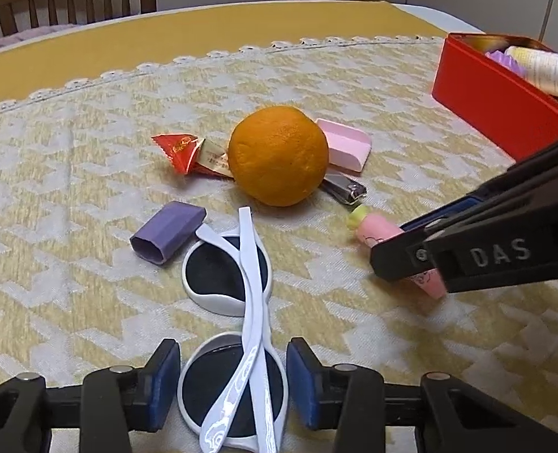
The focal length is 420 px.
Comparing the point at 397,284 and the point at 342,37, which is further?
the point at 342,37

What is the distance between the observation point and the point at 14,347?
15.8 centimetres

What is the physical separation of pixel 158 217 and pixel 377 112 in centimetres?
21.0

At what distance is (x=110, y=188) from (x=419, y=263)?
0.18m

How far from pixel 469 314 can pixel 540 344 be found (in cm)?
4.5

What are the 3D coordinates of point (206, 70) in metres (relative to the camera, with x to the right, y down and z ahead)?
(-0.063, -0.143, 0.364)

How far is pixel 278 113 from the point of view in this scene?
0.703 feet

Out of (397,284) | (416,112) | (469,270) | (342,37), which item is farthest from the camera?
(342,37)

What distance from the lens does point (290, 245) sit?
218 mm

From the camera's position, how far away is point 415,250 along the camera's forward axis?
16.0 centimetres

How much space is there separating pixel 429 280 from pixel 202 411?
115 millimetres

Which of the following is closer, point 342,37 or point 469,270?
point 469,270

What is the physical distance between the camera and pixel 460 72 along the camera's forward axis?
0.33 meters

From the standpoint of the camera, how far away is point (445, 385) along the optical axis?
8.8cm

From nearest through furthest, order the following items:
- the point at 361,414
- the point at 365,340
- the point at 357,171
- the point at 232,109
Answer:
the point at 361,414 → the point at 365,340 → the point at 357,171 → the point at 232,109

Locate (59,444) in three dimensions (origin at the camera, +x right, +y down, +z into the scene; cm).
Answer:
(-8.2, 8.3, 13.0)

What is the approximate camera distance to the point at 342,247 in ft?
0.72

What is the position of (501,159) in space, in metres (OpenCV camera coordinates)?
(0.180, -0.055, 0.304)

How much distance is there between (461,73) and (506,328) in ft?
0.76

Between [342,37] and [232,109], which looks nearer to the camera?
[232,109]

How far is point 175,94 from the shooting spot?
0.33 m

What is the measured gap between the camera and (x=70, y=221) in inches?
8.55

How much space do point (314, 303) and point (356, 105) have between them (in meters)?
0.20
